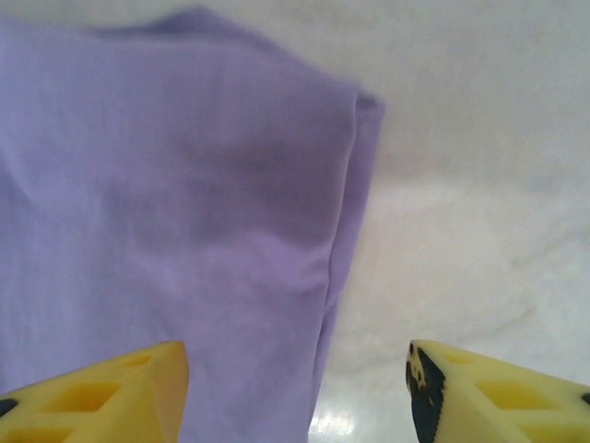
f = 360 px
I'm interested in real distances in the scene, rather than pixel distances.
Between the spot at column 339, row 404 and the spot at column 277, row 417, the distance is 0.030 meters.
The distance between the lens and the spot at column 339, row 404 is 0.164 meters.
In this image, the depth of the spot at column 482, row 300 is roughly 0.155 meters.
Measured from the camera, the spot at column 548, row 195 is 0.148 meters away.
